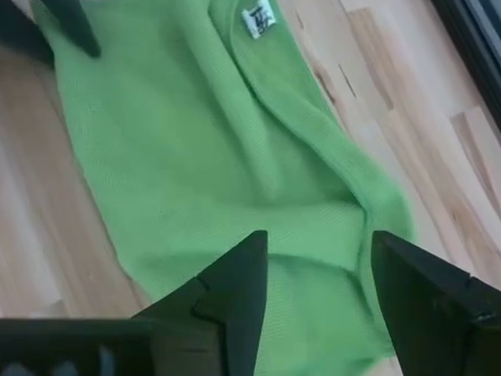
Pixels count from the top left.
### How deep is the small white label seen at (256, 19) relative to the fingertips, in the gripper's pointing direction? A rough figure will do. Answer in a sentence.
Depth-wise, along the approach, the small white label seen at (256, 19) lies in front of the fingers by 8 inches.

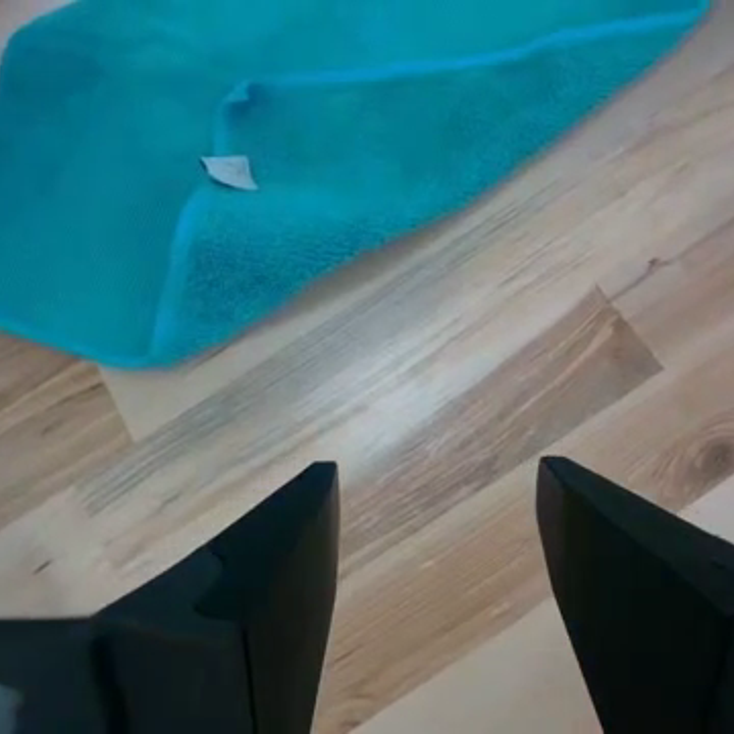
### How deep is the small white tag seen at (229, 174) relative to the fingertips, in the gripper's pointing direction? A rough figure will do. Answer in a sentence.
Depth-wise, along the approach, the small white tag seen at (229, 174) lies in front of the fingers by 7 inches.

